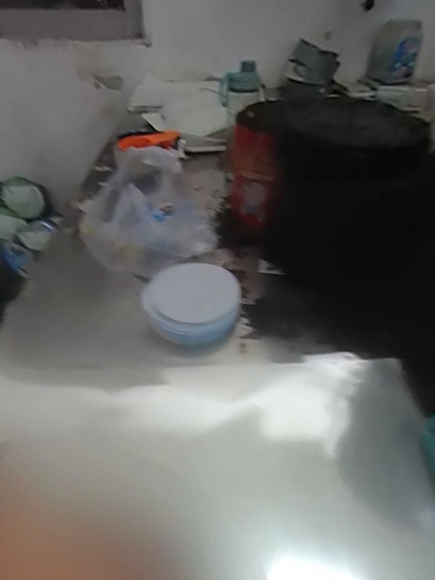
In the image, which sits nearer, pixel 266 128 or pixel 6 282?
pixel 266 128

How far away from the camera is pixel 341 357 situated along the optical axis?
500 mm

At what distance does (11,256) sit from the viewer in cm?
109.0

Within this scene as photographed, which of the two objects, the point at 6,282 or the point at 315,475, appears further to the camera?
the point at 6,282

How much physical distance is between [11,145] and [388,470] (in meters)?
1.628

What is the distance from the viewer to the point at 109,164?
93.4cm

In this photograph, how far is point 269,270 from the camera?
646 millimetres

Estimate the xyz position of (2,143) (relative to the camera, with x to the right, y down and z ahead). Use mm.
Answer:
(-810, -553, 1487)

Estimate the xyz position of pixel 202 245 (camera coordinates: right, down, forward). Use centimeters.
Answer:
(-2.4, -7.4, 65.4)

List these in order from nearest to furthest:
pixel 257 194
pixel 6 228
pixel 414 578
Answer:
1. pixel 414 578
2. pixel 257 194
3. pixel 6 228

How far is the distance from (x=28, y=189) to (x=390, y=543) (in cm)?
154.4

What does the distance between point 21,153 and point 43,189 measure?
0.147 metres

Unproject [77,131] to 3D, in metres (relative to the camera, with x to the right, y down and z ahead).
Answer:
(-0.537, -0.608, 1.520)

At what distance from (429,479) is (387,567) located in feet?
0.284

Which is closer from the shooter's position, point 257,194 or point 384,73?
point 257,194

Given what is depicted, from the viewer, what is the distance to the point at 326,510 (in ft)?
1.331

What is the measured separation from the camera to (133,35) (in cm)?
139.3

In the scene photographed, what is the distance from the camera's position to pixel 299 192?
59.8 centimetres

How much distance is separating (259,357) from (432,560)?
0.261 meters

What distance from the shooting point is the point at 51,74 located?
1457 mm

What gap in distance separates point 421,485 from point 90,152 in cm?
154.1

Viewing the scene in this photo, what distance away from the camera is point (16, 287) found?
3.431 ft

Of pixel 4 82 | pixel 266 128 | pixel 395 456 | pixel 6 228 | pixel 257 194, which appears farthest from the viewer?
pixel 4 82
